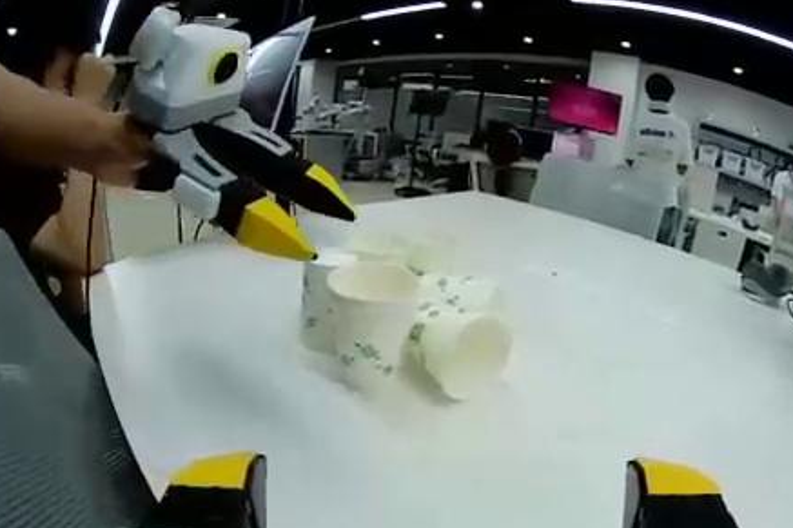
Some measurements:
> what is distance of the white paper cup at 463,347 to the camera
The white paper cup at 463,347 sits about 29.8 centimeters away.
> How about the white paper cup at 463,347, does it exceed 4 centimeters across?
yep
